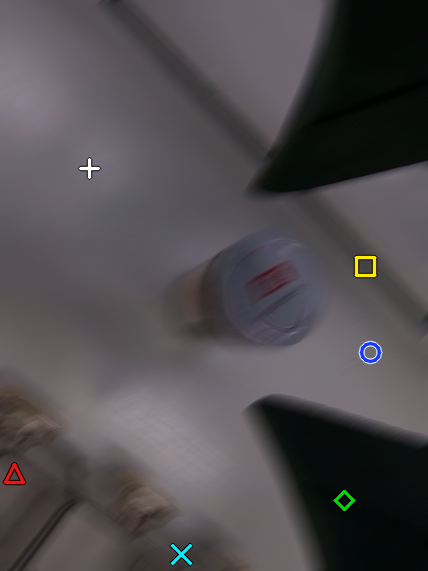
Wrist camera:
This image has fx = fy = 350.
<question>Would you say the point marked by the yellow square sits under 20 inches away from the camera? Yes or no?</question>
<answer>yes</answer>
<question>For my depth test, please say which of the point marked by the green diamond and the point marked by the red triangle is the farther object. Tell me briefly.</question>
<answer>I'd go with the point marked by the red triangle.</answer>
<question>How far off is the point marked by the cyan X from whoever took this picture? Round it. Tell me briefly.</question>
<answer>About 7 inches.</answer>
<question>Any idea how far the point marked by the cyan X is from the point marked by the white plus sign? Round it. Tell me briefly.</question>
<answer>About 10 inches apart.</answer>
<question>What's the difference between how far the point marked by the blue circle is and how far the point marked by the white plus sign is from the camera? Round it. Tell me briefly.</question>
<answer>About 3 inches.</answer>
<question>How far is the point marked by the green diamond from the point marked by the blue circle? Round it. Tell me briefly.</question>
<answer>Close to 10 inches.</answer>
